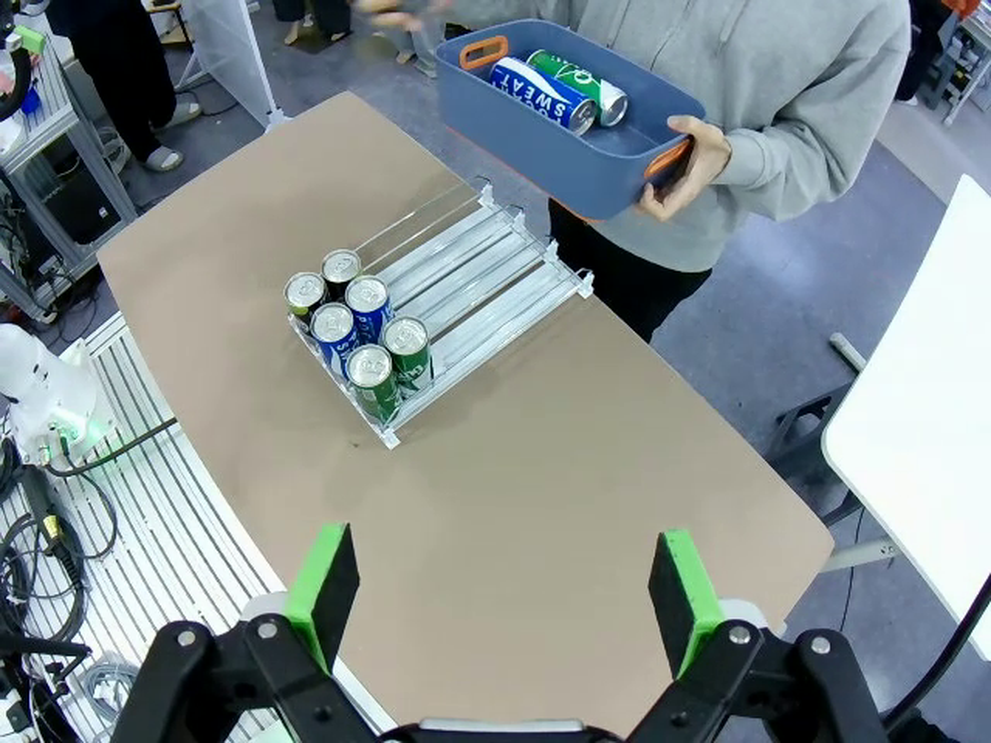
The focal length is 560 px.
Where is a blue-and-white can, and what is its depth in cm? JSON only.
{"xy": [366, 294], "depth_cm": 64.0}
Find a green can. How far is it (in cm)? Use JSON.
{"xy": [369, 364], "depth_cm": 60.7}
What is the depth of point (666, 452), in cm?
72.8
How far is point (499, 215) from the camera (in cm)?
86.4
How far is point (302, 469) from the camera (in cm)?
69.9
